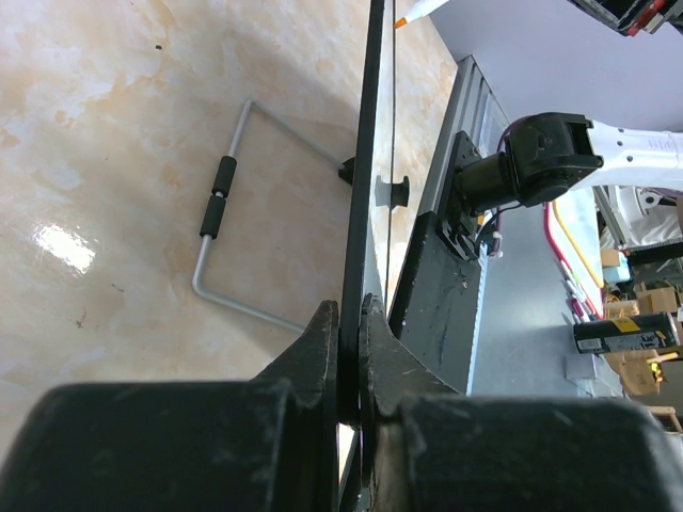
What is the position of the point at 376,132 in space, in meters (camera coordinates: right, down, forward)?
(0.010, -0.044, 0.149)

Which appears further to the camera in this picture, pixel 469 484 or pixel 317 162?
pixel 317 162

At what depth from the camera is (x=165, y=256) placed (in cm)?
23.0

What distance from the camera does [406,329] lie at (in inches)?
15.05

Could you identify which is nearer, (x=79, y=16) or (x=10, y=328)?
(x=10, y=328)

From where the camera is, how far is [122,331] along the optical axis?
0.205 m

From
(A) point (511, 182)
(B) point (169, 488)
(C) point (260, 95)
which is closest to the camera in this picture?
(B) point (169, 488)

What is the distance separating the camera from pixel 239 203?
0.276 meters

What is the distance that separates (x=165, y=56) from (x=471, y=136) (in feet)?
1.527

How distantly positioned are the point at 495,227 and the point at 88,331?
513 millimetres

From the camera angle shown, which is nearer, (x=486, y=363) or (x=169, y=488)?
(x=169, y=488)

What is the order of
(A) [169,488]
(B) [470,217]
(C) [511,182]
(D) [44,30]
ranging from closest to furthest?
(A) [169,488] < (D) [44,30] < (C) [511,182] < (B) [470,217]

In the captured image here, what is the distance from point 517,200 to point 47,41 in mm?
441

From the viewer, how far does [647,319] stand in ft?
2.213

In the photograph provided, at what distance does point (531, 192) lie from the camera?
45.6 centimetres

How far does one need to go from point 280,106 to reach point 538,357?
0.512m

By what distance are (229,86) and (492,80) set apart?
0.600 meters

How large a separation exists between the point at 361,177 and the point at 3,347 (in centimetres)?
16.3

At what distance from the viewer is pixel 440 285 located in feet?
1.459

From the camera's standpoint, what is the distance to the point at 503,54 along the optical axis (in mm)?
702

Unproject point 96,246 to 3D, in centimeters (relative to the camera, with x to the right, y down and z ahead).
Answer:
(-12.4, -0.5, 20.5)

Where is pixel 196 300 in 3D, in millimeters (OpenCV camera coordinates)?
(-86, 25, 237)

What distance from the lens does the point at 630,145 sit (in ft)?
1.443
